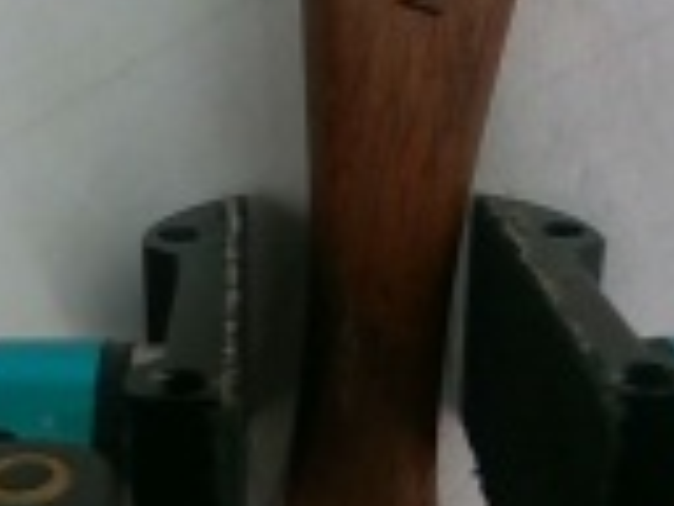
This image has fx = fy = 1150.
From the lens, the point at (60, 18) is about 9.8 centimetres away.
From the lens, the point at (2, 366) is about 7.3 centimetres away.
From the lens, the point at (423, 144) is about 8.4 centimetres away.
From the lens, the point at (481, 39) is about 8.2 centimetres away.
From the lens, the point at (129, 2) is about 9.8 centimetres away.
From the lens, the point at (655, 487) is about 6.7 centimetres away.
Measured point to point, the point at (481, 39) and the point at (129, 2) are 3.3 centimetres apart.
